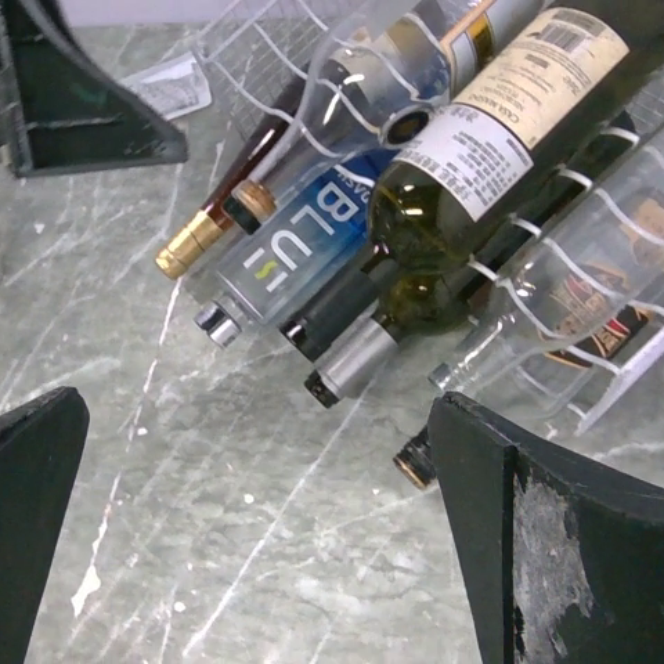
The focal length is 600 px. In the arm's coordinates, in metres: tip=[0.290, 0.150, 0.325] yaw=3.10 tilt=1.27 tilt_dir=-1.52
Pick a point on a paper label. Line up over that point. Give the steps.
Paper label: at (547, 69)
Where the gripper would land: (389, 516)
Gap right in the picture ≈ 0.115 m
Gap up in the picture ≈ 0.210 m
Picture right, in the arm's axes = (cos(yaw), sin(yaw)) = (cos(3.10), sin(3.10)) = (-0.999, 0.042)
Picture up, in the arm's axes = (-sin(yaw), cos(yaw)) = (-0.042, -0.999)
Move = gap right × picture right + gap up × picture up = 0.115 × (-0.999, 0.042) + 0.210 × (-0.042, -0.999) = (-0.124, -0.205) m
Target = tip + move = (0.290, 0.150) + (-0.124, -0.205) = (0.166, -0.055) m
Distance to move = √((-0.124)² + (-0.205)²) = 0.240 m
Lined up before the move (within 0.02 m)? 0.240 ≥ 0.02, so no
